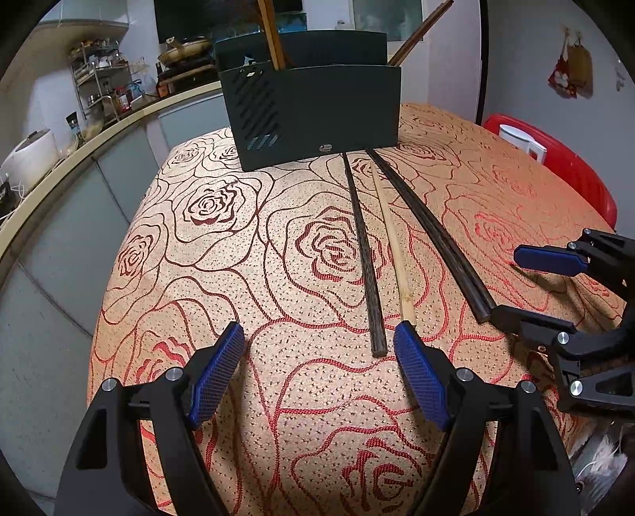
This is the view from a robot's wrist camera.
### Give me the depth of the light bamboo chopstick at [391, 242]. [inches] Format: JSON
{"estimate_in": 6.6}

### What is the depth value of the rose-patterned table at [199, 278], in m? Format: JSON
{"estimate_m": 0.161}

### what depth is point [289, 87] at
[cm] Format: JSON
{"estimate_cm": 21.3}

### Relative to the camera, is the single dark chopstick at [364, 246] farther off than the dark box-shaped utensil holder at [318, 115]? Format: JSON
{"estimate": false}

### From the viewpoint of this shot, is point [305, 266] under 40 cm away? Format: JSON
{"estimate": true}

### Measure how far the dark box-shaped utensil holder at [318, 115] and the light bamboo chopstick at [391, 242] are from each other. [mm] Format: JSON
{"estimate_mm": 177}

